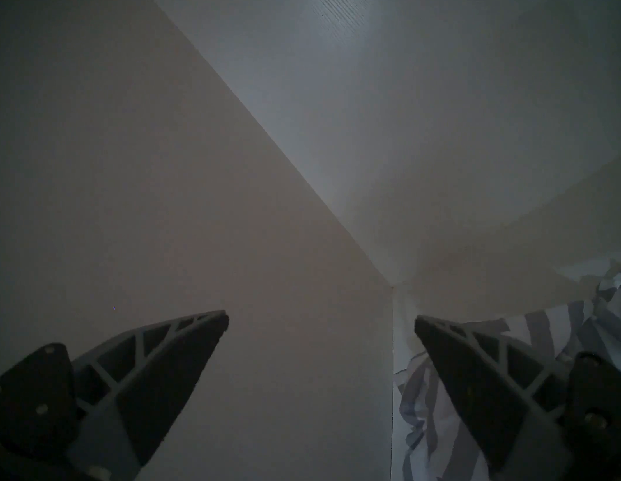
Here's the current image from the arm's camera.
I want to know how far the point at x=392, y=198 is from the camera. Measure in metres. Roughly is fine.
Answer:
0.45 m
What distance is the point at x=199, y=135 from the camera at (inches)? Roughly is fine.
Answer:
13 in
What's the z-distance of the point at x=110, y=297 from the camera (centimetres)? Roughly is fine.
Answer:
18 cm
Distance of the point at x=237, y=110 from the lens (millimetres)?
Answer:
409 mm
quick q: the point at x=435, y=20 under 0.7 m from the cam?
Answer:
yes
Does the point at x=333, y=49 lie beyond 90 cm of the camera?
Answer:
no
